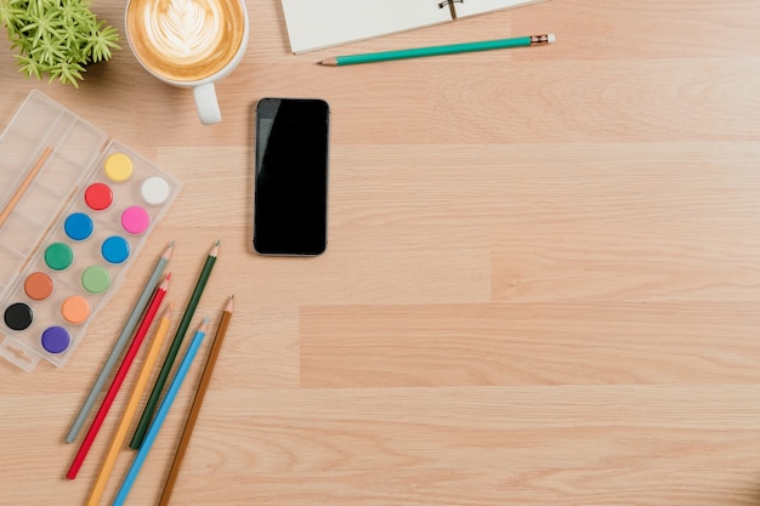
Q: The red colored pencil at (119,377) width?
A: about 0.008 m
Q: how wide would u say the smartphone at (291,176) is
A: about 0.057 m
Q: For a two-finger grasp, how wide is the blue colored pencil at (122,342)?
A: about 0.007 m
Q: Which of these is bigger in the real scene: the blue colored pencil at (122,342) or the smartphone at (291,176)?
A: the blue colored pencil
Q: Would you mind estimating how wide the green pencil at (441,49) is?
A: about 0.006 m
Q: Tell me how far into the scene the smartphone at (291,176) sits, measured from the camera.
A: about 0.935 m
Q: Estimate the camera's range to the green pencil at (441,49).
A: about 0.934 m
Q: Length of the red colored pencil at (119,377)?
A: about 0.178 m
